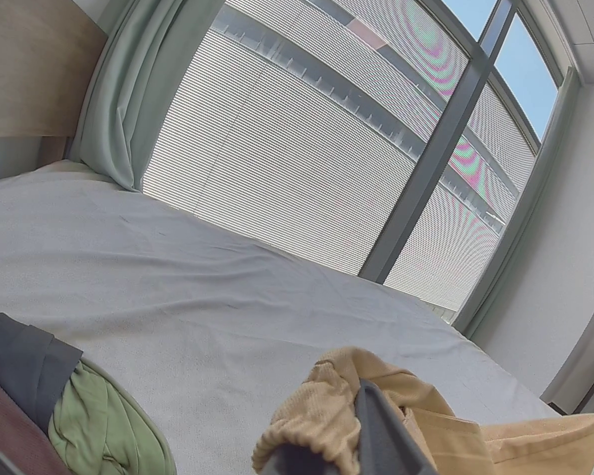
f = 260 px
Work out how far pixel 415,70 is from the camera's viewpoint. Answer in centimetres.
Its depth is about 122.4cm.
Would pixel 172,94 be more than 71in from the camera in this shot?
No
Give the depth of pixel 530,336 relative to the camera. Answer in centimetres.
Close to 132.2cm.
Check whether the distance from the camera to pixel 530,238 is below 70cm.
No
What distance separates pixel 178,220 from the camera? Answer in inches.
That's 34.8in.
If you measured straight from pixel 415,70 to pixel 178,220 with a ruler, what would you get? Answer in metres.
1.424m
